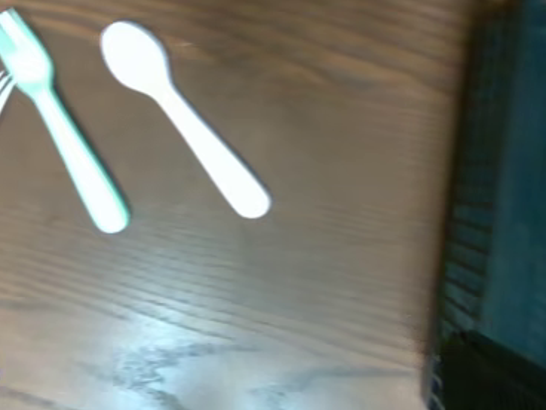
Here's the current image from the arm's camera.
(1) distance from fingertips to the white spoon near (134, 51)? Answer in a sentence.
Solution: The white spoon near (134, 51) is located 26.0 centimeters from the end effector's fingertips.
